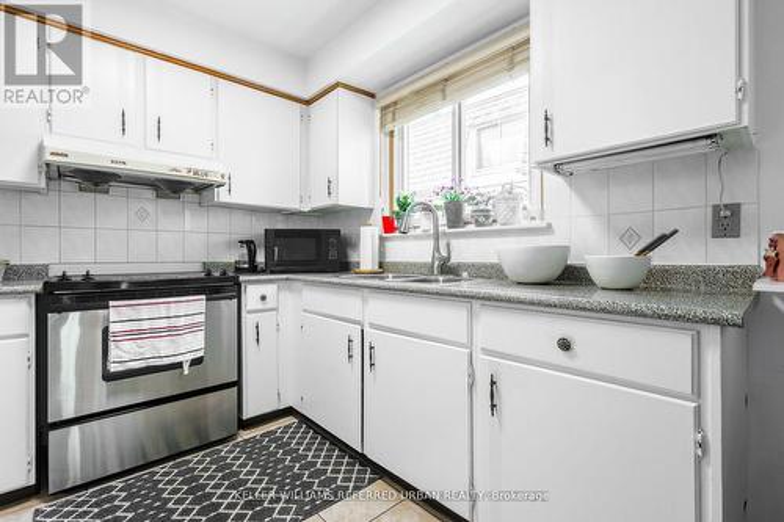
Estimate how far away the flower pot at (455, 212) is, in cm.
224.8
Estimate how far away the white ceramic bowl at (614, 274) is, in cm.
128.7
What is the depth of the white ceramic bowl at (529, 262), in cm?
153.0
